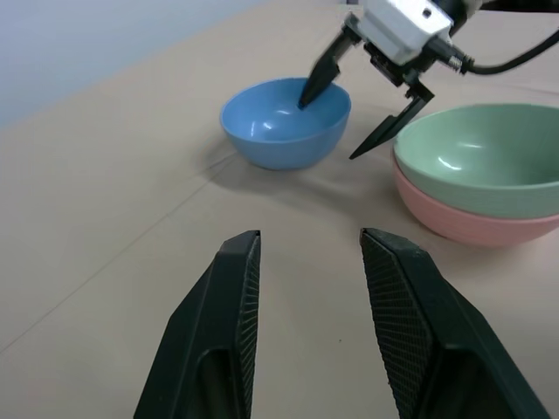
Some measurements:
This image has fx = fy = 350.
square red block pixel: No square red block visible
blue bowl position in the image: (275, 130)
